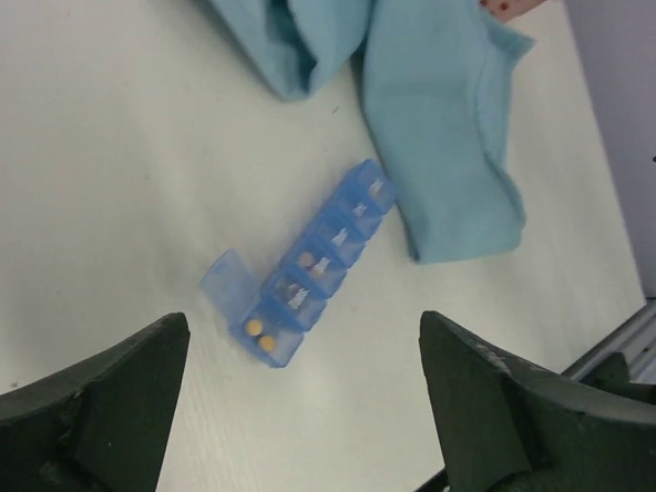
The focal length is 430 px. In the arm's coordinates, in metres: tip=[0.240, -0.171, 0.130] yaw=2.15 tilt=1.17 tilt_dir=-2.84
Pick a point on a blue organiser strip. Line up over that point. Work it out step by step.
Blue organiser strip: at (270, 316)
Going straight down, the gripper lands at: (187, 336)
Error right in the image: about 0.045 m
Error up in the image: about 0.011 m
Image right, in the arm's axes = (cos(yaw), sin(yaw)) = (cos(2.15), sin(2.15)) = (-0.547, 0.837)
Image up, in the arm's axes = (-sin(yaw), cos(yaw)) = (-0.837, -0.547)
Move = error right * image right + error up * image up = 0.045 * (-0.547, 0.837) + 0.011 * (-0.837, -0.547) = (-0.034, 0.032) m
Goal = tip + move = (0.240, -0.171) + (-0.034, 0.032) = (0.206, -0.139) m
Length of the move = sqrt((-0.034)^2 + 0.032^2) = 0.047 m
Already lined up (within 0.02 m)? 0.047 >= 0.02, so no
